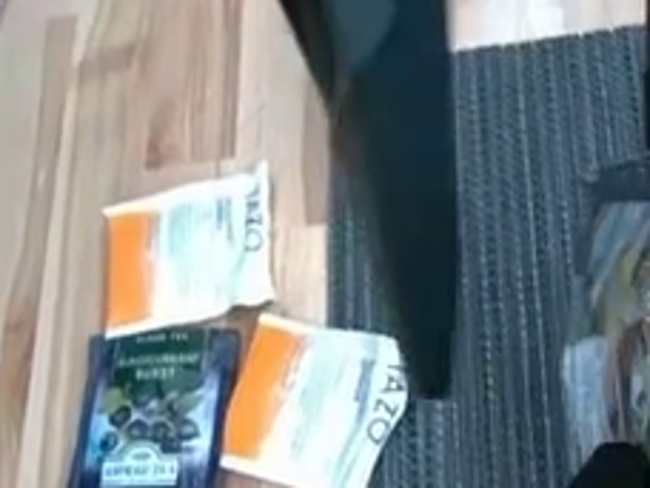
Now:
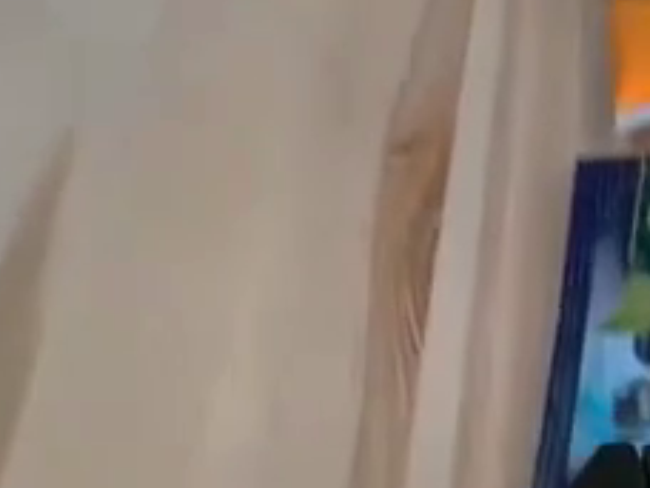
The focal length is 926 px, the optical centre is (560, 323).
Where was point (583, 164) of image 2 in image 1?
[93, 337]
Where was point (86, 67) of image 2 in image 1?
out of view
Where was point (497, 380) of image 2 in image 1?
[56, 436]
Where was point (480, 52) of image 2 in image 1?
[49, 279]
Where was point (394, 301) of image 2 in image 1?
[10, 404]
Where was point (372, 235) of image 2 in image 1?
out of view
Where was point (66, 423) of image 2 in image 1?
out of view
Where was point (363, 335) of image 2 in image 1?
out of view
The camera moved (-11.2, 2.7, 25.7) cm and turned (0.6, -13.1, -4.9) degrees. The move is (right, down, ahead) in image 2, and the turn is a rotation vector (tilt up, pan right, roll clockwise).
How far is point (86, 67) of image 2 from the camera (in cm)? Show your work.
In image 1: out of view, so can't triangulate
Depth by eye: about 23.7 cm
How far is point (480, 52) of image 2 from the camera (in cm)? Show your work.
In image 1: (49, 279)
Lens distortion: small
Without the rotation = (49, 279) rotated by (-0.6, 13.1, 4.9) degrees = (303, 261)
Shift in y = 261 - 52 = 209 px
Pixels from centre = 261 - 323 = -62 px
Depth = (focal length * move down - pixels from centre * move ahead) / shift = (926 * 2.7 - (-62) * 25.7) / 209 = (2500.2 - (-1593.4)) / 209 = 4093.6 / 209 = 19.6 cm
